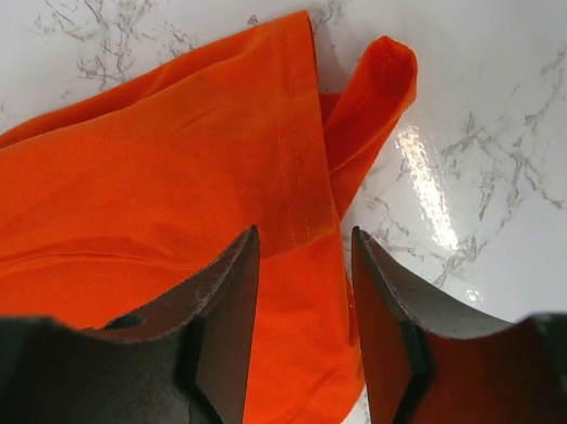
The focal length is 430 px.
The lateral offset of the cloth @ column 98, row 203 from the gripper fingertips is 4.1 inches to the left.
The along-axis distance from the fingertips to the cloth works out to 2.0 inches.
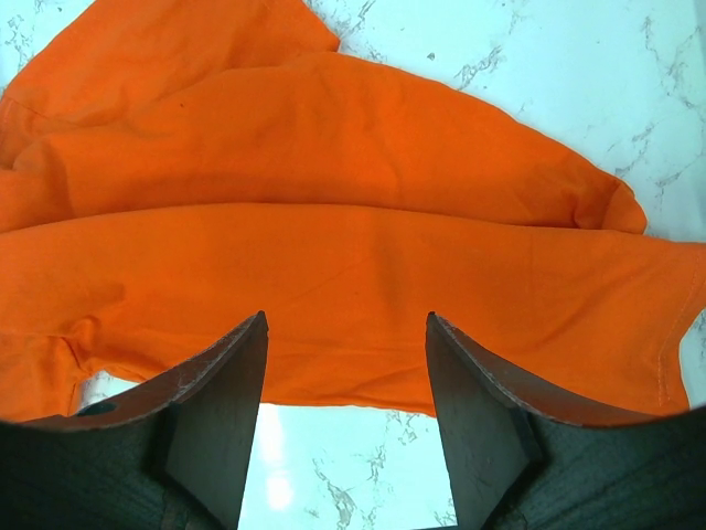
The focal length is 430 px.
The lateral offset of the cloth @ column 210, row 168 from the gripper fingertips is 3.5 inches to the left.
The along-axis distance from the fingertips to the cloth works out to 6.0 inches.
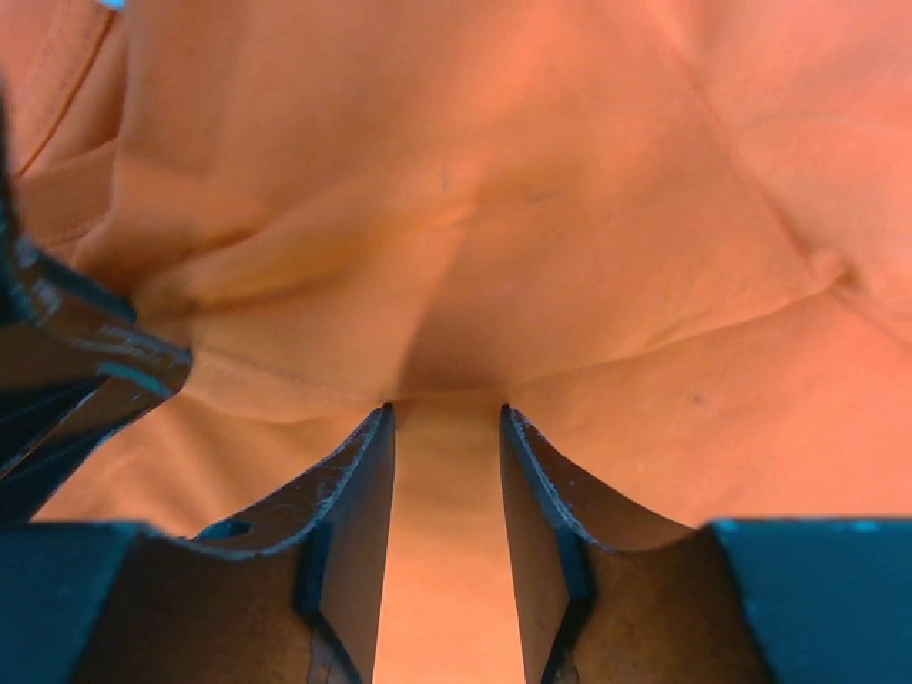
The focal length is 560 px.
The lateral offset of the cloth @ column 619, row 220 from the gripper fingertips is 1.7 inches to the right.
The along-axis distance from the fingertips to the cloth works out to 1.3 inches.
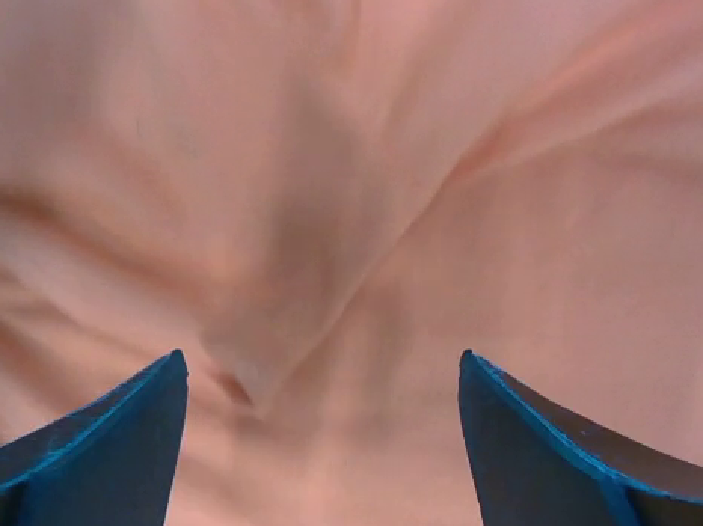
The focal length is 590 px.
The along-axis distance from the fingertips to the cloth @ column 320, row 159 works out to 2.5 inches.
